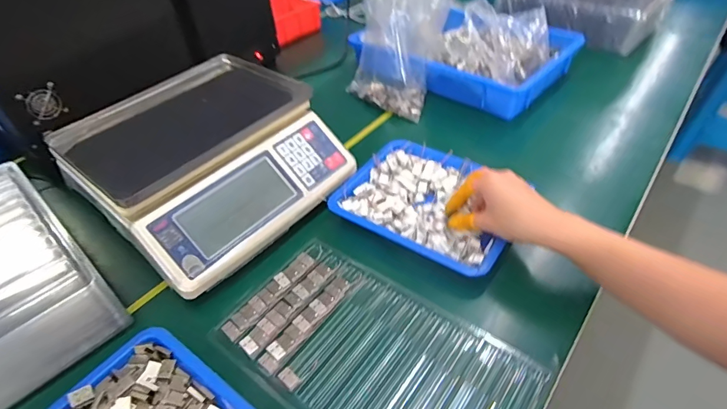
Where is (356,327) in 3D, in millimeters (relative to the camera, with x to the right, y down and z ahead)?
(-7, 127, 440)

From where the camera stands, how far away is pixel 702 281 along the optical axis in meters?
0.38

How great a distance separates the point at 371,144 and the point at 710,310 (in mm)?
507

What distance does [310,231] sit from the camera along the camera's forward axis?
0.54 m

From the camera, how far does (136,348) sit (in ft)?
1.34

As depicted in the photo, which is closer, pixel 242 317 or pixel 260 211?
pixel 242 317

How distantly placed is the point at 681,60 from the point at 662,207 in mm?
1174

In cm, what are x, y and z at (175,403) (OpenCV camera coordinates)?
(-16.7, 17.6, 37.6)

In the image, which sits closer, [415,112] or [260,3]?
[415,112]

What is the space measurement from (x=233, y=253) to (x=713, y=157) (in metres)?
1.89

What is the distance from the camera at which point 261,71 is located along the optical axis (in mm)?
633

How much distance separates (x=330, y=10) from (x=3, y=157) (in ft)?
2.54

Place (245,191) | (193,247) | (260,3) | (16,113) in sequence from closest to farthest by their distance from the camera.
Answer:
(193,247), (245,191), (16,113), (260,3)

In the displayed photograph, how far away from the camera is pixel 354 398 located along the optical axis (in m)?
0.39

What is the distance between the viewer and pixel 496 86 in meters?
0.66

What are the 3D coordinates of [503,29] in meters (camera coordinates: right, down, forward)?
(0.223, -0.279, 0.676)

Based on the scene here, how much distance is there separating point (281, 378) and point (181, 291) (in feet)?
0.48

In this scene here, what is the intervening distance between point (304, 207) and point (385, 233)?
0.11m

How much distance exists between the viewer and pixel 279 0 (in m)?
1.05

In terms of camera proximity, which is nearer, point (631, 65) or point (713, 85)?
point (631, 65)

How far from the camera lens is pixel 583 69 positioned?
805 mm

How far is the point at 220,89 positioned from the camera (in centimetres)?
80.4

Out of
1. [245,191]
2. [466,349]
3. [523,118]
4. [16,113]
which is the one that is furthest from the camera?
[523,118]
